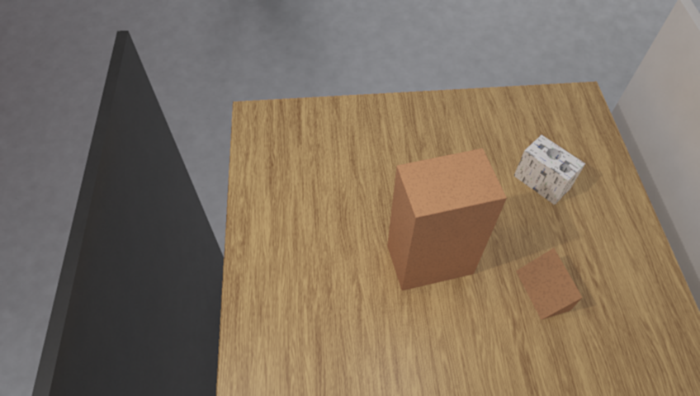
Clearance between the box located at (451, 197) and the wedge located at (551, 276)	7.3 cm
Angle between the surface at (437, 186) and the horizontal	0°
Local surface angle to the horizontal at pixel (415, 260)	90°
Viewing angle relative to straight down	33°
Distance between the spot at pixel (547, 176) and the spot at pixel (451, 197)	32.8 cm
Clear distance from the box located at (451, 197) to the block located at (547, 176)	17.2 cm
